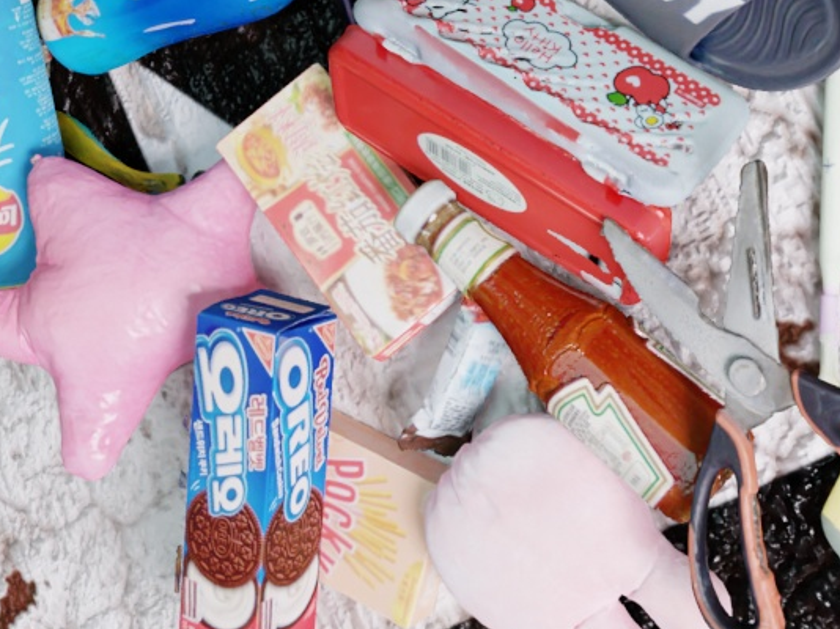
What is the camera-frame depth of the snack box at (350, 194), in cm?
78.4
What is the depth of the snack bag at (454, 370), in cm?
75.5
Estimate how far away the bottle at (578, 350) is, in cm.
70.5
